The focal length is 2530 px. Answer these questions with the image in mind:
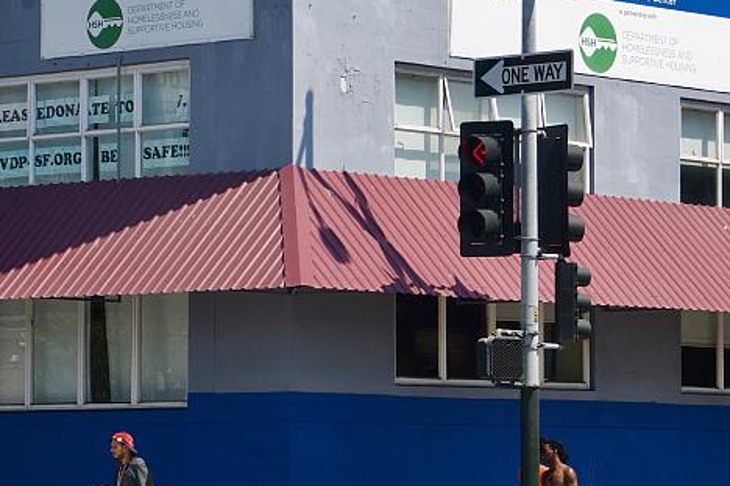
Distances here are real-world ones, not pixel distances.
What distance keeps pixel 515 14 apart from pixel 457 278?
11.2 feet

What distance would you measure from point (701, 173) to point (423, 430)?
512 cm

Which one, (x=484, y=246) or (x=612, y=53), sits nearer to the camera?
(x=484, y=246)

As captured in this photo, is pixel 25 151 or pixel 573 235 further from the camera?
pixel 25 151

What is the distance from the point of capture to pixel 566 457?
82.2 feet

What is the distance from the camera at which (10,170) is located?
2739 centimetres

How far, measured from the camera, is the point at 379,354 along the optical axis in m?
25.8

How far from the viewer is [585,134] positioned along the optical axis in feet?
91.0

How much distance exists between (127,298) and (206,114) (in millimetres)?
2194

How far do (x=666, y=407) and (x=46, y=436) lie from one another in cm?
683

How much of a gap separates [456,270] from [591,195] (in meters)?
2.55

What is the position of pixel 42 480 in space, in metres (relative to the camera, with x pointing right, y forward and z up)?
(-3.38, 26.62, -2.50)

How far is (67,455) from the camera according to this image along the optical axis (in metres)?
26.5

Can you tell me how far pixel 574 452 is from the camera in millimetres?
27152

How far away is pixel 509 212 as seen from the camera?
22.3 m

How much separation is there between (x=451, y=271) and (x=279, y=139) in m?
2.16

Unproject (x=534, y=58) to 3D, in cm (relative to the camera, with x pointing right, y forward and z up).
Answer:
(149, 2228, 163)

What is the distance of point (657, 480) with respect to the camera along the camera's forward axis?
2776cm

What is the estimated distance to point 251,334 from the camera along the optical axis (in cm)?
2544

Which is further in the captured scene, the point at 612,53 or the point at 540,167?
the point at 612,53

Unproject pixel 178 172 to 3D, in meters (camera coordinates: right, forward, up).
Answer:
(-1.93, 26.25, 0.73)
